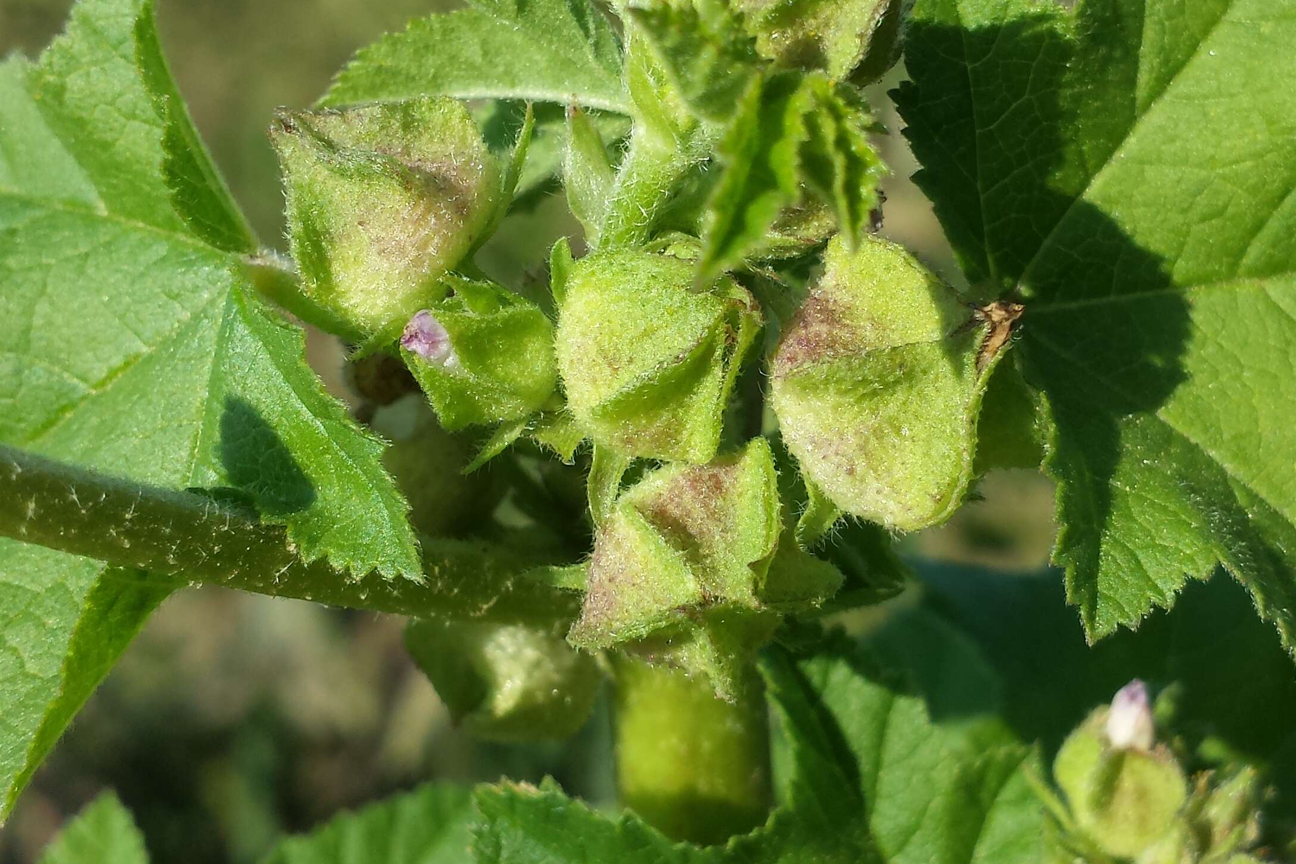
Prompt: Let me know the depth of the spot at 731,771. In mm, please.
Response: approx. 135 mm

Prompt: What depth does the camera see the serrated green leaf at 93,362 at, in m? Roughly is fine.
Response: approx. 0.13 m

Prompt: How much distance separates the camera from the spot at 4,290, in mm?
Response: approx. 132 mm

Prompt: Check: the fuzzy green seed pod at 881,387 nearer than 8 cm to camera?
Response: no

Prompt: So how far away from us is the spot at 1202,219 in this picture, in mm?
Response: approx. 130 mm

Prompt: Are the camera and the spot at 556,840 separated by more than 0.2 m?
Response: no

